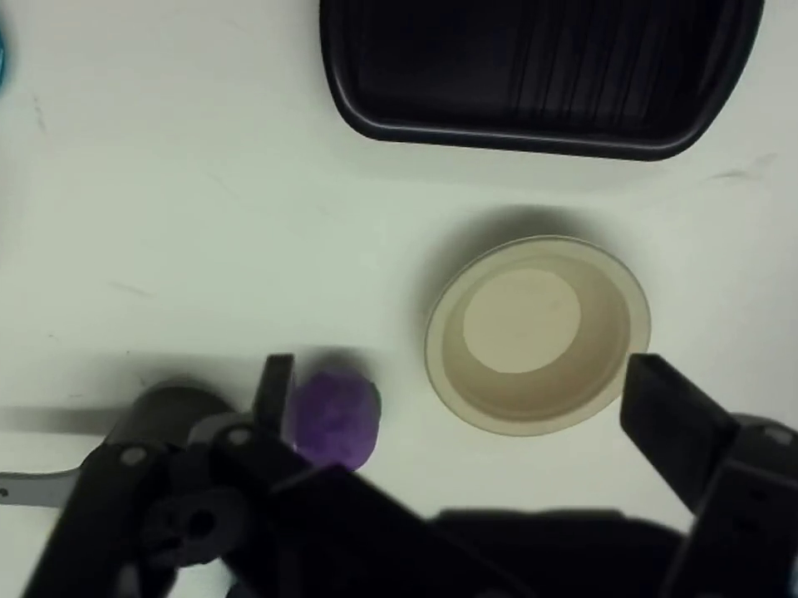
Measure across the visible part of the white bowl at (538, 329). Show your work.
Physical span ≈ 15.4 cm
Edge pixels: (482, 429), (588, 243)
Span in the image = √((588 - 482)² + (429 - 243)²) = 214 px
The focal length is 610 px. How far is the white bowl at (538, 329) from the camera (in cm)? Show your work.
Depth = focal length · physical span / span in the image = 610 · 15.4 / 214 = 43.9 cm
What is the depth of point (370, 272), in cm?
44.4
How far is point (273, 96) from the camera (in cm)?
39.5
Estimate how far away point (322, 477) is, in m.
0.10
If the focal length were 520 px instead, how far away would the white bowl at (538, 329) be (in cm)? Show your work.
Depth = focal length · physical span / span in the image = 520 · 15.4 / 214 = 37.4 cm
